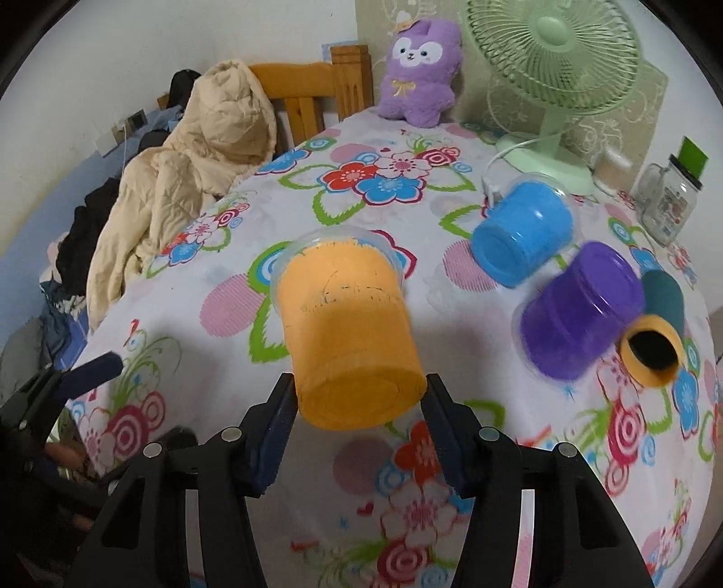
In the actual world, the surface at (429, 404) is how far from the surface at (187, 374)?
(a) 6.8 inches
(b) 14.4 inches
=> (a)
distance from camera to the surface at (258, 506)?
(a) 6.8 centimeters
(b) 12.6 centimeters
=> (b)
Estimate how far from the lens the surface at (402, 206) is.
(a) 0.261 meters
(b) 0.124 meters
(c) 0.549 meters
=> (a)
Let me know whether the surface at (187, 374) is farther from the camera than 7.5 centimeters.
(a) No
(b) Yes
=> (b)
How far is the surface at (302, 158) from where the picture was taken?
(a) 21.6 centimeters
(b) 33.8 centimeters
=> (b)
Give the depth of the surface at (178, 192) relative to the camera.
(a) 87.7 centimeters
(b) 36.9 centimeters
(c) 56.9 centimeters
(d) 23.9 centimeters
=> (b)
